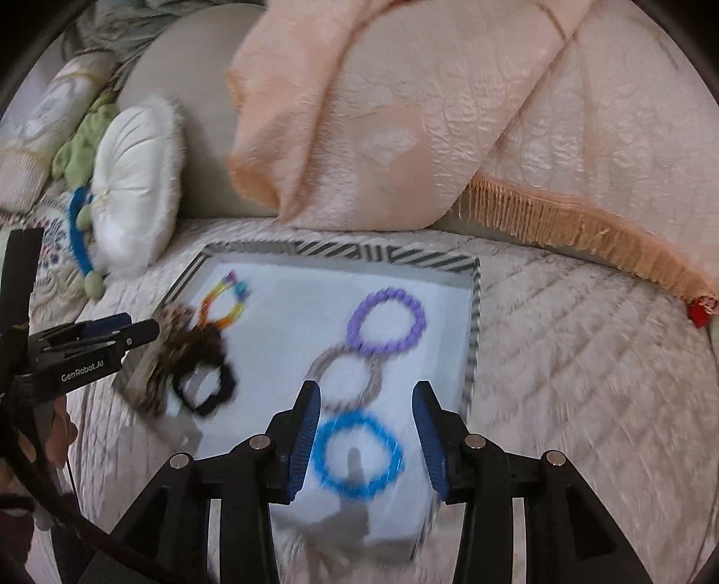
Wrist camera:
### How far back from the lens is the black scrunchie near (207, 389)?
About 22.2 cm.

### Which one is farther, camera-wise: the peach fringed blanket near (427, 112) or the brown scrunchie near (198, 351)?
The brown scrunchie.

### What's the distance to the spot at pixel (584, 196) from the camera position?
About 17.4 cm.

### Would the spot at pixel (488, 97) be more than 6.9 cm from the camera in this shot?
Yes.

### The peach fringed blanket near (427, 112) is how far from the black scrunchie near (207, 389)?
About 32.0 cm.

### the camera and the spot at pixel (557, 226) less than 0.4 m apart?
Yes.

